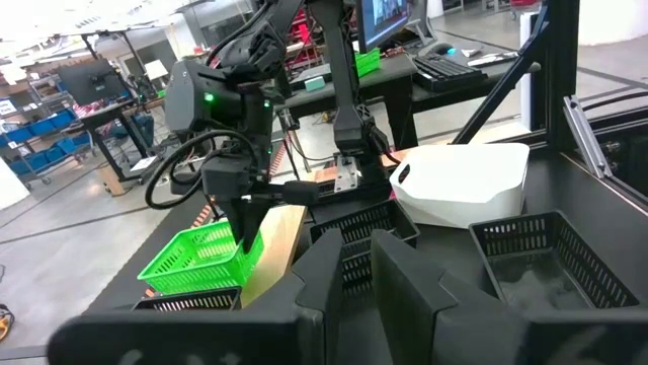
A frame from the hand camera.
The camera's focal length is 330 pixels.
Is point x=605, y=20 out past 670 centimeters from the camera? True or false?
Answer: false
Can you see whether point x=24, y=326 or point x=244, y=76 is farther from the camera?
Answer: point x=24, y=326
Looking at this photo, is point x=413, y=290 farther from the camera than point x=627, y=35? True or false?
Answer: false
